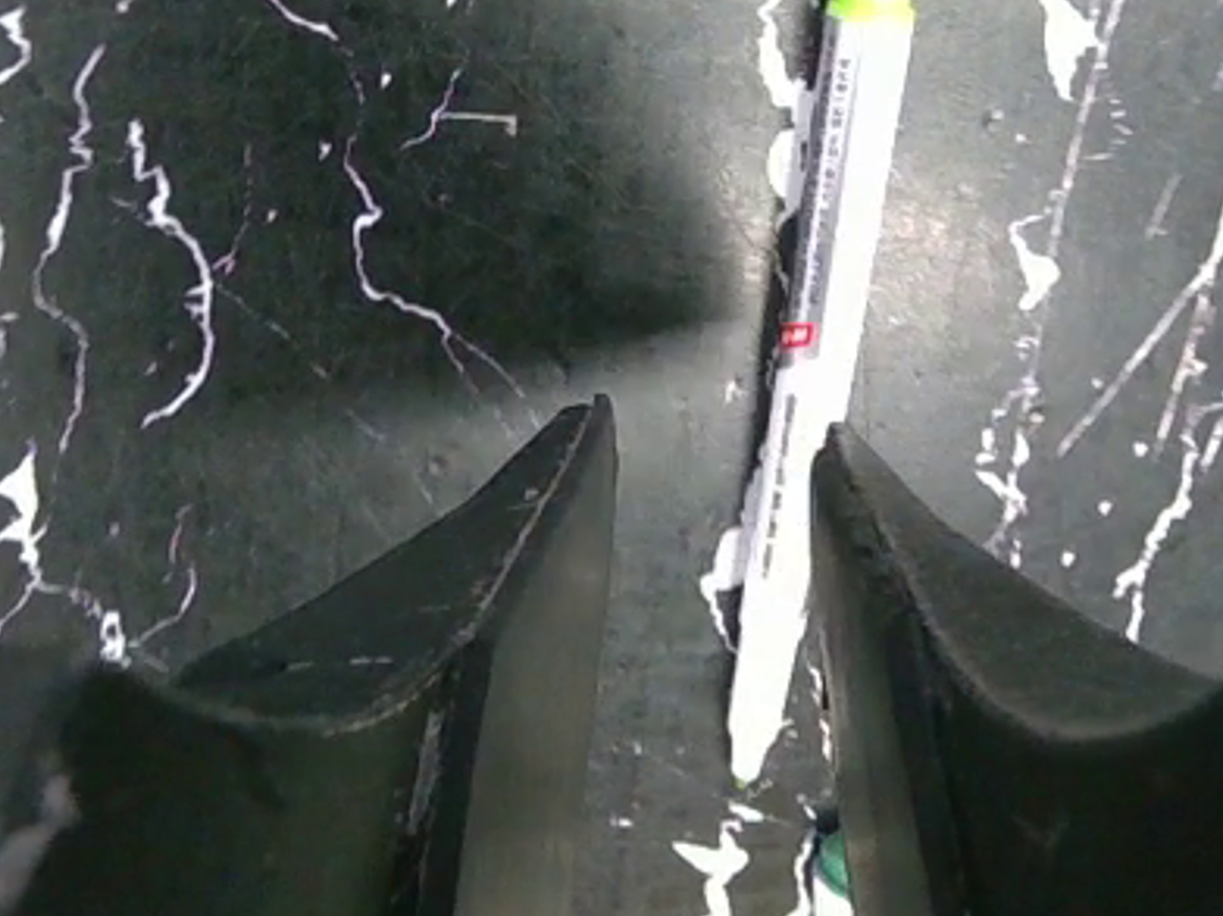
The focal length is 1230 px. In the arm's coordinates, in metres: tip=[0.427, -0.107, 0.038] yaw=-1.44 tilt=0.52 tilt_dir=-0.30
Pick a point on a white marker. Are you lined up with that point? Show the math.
White marker: pixel (864, 39)
Where the gripper would land: (671, 353)
Offset right in the image ≈ 0.023 m
Offset up in the image ≈ 0.043 m
Image right, in the arm's axes = (cos(yaw), sin(yaw)) = (cos(-1.44), sin(-1.44)) = (0.130, -0.991)
Image up, in the arm's axes = (-sin(yaw), cos(yaw)) = (0.991, 0.130)
Move = offset right · image right + offset up · image up = 0.023 · (0.130, -0.991) + 0.043 · (0.991, 0.130) = (0.046, -0.017) m
Goal = tip + move = (0.427, -0.107) + (0.046, -0.017) = (0.473, -0.124) m
Distance to move = √(0.046² + (-0.017)²) = 0.049 m
Lined up (within 0.02 m)? 0.049 ≥ 0.02, so no
